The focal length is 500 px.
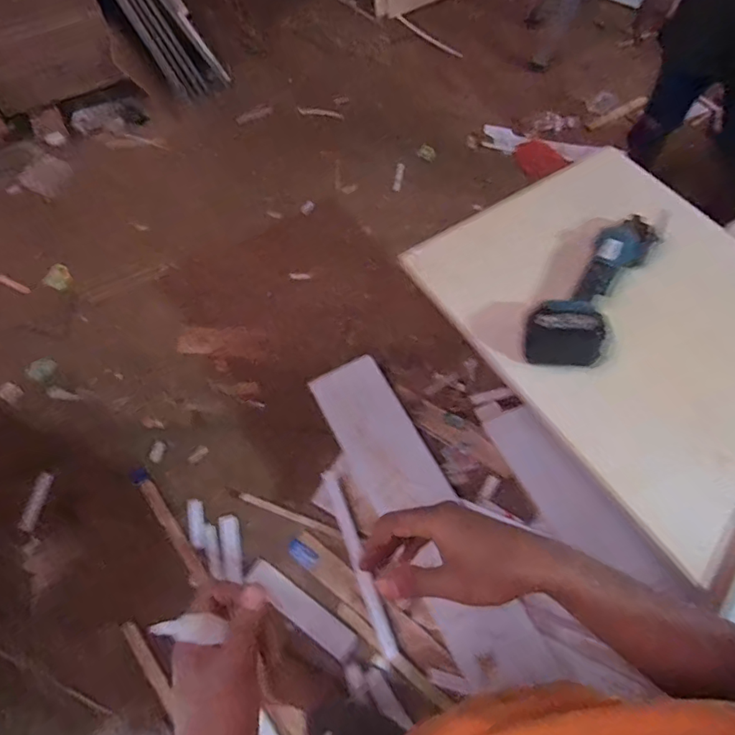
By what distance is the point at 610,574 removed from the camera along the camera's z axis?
0.379 metres

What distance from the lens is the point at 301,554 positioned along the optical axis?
1364 mm

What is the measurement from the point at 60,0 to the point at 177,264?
1.066m

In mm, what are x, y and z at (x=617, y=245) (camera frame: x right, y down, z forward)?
(399, -195, 783)

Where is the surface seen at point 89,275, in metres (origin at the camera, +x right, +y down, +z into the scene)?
(-1.061, -0.353, 1.905)

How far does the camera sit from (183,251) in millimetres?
1849

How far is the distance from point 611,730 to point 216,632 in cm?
26.7

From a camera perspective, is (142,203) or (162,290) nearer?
(162,290)

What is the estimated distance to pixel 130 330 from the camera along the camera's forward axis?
1796mm

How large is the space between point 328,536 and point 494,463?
518 millimetres

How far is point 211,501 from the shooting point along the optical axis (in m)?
1.461

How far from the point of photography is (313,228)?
1998 millimetres

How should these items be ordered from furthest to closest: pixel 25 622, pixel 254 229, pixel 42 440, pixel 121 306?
pixel 254 229, pixel 121 306, pixel 42 440, pixel 25 622

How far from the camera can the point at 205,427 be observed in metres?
1.577

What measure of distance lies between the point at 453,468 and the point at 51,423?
1.255m

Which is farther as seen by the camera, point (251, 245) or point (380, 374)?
point (251, 245)

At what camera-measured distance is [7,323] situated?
1.806 metres

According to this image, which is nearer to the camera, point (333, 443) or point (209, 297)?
point (333, 443)

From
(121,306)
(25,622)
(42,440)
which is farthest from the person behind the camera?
(121,306)

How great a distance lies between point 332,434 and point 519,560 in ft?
3.677

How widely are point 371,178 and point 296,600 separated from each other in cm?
174.4

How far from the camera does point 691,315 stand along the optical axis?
2.644ft

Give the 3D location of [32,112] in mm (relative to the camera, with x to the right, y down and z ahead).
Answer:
(-1352, -1029, 2002)
